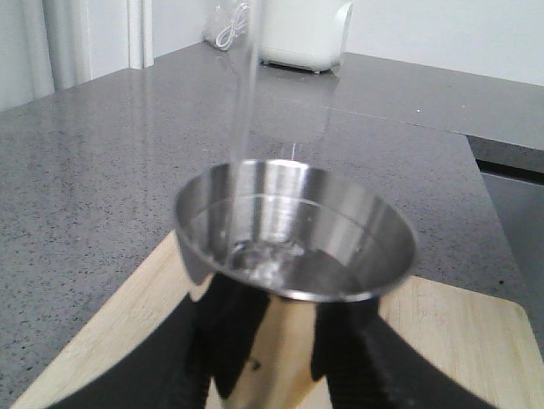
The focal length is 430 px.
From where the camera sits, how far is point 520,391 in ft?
0.853

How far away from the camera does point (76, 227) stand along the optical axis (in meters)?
0.375

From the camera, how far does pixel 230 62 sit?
0.971m

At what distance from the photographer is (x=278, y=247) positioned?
106 mm

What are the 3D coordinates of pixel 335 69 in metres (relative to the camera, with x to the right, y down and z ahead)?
(0.153, -0.325, 1.036)

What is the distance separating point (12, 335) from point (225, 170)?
0.819 ft

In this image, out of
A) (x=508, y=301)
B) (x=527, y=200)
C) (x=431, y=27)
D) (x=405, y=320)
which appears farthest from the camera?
(x=431, y=27)

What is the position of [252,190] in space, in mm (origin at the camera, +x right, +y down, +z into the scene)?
(-4, -3, 100)

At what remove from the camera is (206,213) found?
94mm

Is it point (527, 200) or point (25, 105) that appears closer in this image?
point (25, 105)

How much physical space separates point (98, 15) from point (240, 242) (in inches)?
28.91

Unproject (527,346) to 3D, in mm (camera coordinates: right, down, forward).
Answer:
(169, 93, 293)

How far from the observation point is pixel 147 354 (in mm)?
79

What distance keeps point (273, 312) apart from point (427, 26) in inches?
50.64

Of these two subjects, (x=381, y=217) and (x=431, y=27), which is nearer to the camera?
(x=381, y=217)

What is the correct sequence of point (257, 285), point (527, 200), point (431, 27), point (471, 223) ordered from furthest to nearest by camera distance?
point (431, 27)
point (527, 200)
point (471, 223)
point (257, 285)

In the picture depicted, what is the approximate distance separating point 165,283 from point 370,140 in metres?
0.442

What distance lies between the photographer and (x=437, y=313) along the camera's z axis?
1.019 ft

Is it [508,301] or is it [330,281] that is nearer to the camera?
[330,281]

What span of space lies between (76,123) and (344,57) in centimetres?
83.7

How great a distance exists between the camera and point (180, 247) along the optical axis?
0.249 ft

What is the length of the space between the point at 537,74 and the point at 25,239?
1287 mm

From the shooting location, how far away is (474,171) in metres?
0.595
